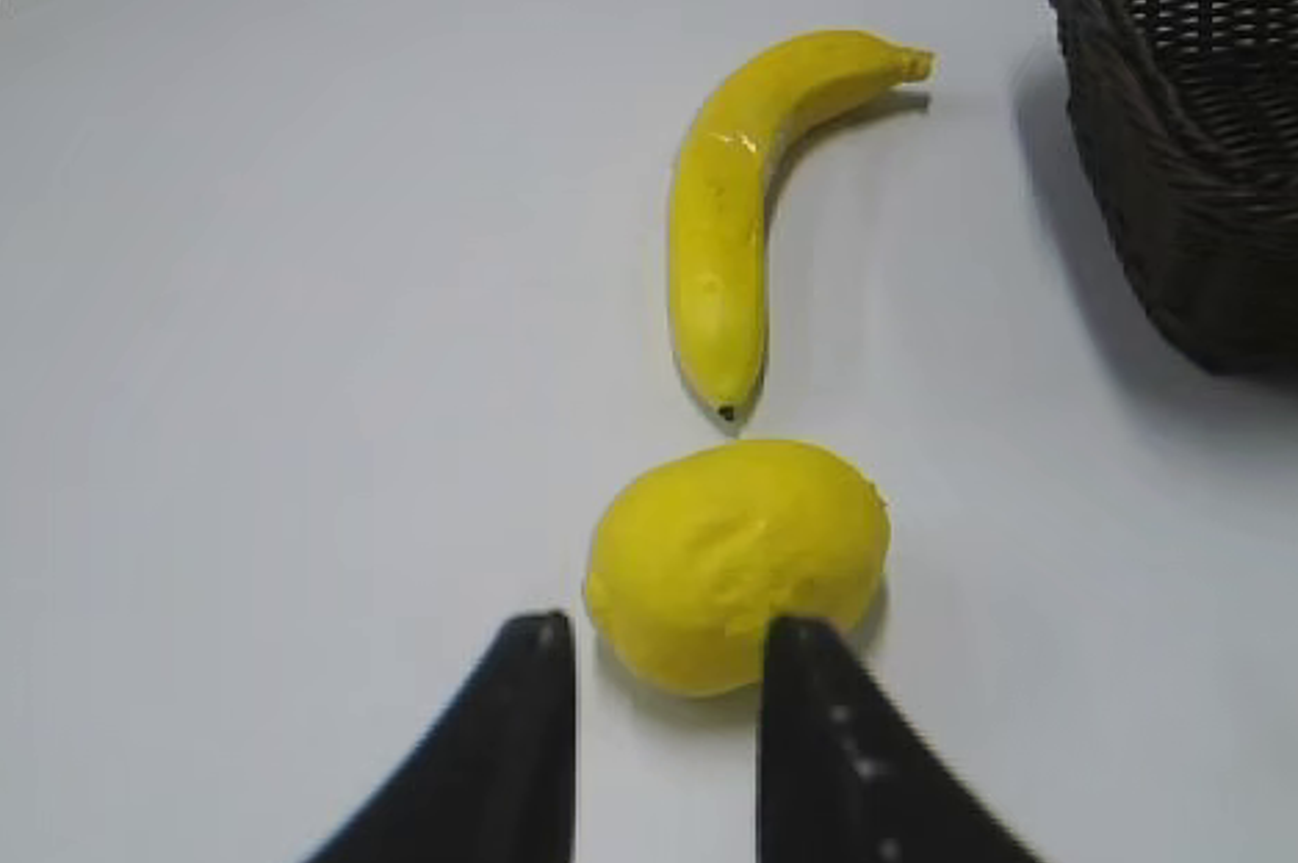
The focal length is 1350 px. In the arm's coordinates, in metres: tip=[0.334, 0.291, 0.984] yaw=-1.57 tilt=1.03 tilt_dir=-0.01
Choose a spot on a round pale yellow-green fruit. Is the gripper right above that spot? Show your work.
Round pale yellow-green fruit: at (740, 565)
Spot straight below the gripper: below the image
Error right in the image ≈ 0.025 m
Error up in the image ≈ 0.127 m
Image right, in the arm's axes = (cos(yaw), sin(yaw)) = (cos(-1.57), sin(-1.57)) = (0.001, -1.000)
Image up, in the arm's axes = (-sin(yaw), cos(yaw)) = (1.000, 0.001)
Move = error right · image right + error up · image up = 0.025 · (0.001, -1.000) + 0.127 · (1.000, 0.001) = (0.127, -0.025) m
Target = tip + move = (0.334, 0.291) + (0.127, -0.025) = (0.461, 0.266) m
Distance to move = √(0.127² + (-0.025)²) = 0.129 m
Lined up (within 0.02 m)? 0.129 ≥ 0.02, so no
